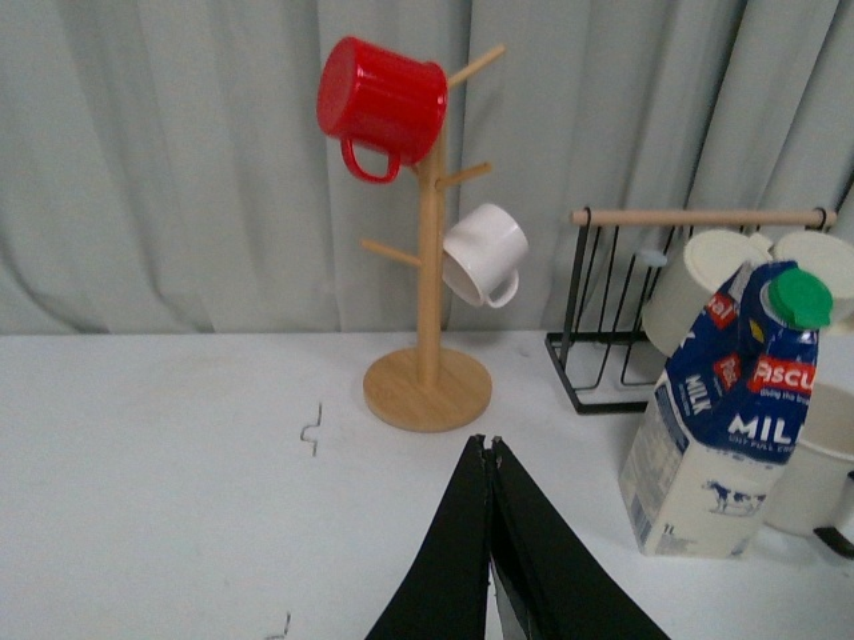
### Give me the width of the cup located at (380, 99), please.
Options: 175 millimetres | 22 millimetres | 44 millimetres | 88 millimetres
88 millimetres

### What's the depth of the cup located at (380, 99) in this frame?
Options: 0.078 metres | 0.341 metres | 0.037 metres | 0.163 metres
0.341 metres

